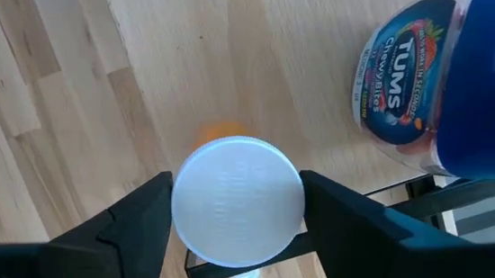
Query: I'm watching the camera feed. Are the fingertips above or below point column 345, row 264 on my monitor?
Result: Above.
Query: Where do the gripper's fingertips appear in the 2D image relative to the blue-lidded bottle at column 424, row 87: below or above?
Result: Below.
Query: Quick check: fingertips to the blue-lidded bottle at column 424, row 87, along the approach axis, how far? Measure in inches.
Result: 0.3 in.
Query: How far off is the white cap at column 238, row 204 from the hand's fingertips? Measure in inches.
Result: 0.7 in.
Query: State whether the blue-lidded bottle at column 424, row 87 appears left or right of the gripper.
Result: Right.
